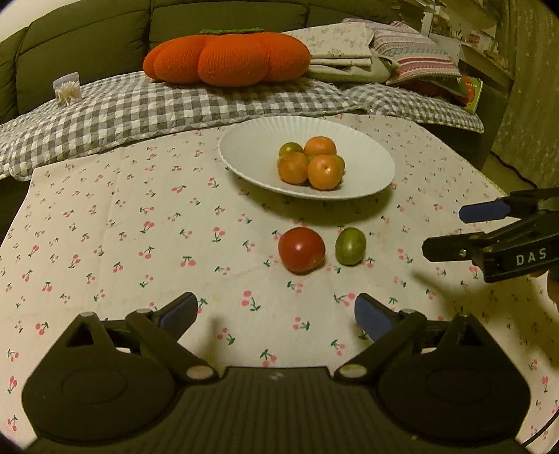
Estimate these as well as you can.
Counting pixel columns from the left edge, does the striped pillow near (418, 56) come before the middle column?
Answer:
No
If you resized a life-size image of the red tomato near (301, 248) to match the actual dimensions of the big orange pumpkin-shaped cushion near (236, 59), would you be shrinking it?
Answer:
No
